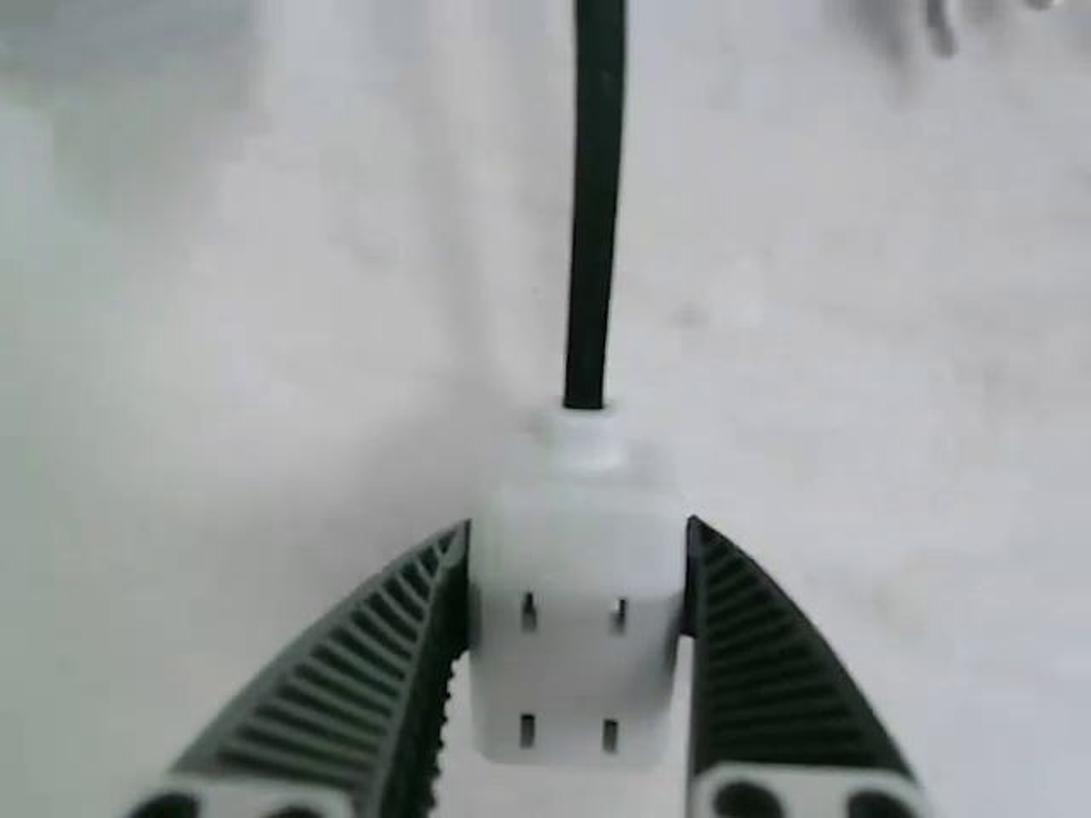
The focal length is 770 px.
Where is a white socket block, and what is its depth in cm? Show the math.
Pixel: (577, 541)
Opposite edges: (570, 766), (582, 413)
Apparent size = sqrt((582 - 570)^2 + (766 - 413)^2) = 353 px
Real size ≈ 5.3 cm
Distance = focal length * real size / apparent size = 770 * 5.3 / 353 = 11.6 cm
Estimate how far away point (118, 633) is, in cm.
14.6
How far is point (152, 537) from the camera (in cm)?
13.6
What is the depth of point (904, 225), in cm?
11.6
